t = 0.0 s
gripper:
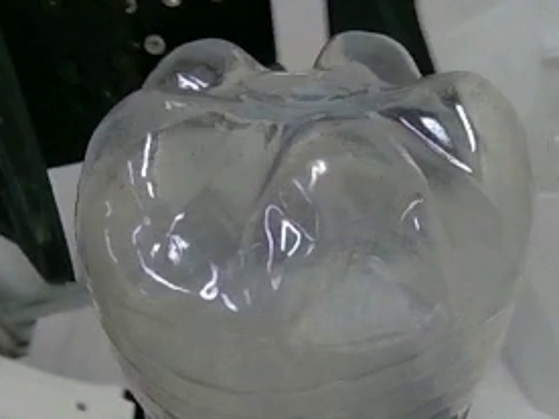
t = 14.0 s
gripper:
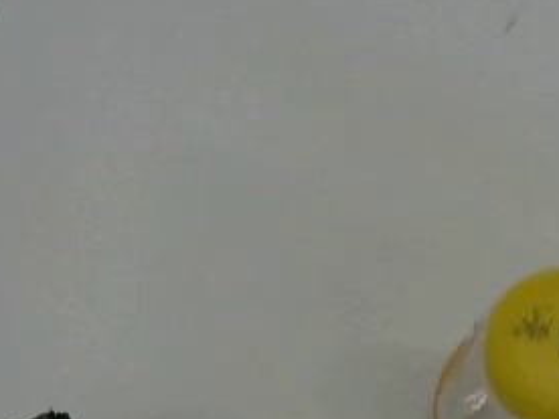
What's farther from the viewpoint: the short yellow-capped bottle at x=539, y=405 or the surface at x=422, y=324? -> surface at x=422, y=324
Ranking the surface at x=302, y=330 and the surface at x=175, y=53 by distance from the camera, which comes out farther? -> surface at x=175, y=53
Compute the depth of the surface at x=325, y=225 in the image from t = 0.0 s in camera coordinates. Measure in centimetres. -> 8.8
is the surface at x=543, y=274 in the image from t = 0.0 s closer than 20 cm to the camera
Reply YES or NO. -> NO
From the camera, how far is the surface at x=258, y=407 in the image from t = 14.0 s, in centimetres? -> 30.3
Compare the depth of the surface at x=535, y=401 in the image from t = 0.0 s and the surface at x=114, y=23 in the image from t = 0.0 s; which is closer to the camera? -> surface at x=114, y=23 in the image from t = 0.0 s
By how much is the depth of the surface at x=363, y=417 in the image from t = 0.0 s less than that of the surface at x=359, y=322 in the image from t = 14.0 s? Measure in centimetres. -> 21.6
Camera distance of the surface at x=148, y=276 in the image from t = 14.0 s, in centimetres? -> 33.9
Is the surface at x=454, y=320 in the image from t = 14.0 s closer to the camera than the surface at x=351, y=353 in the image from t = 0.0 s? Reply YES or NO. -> NO
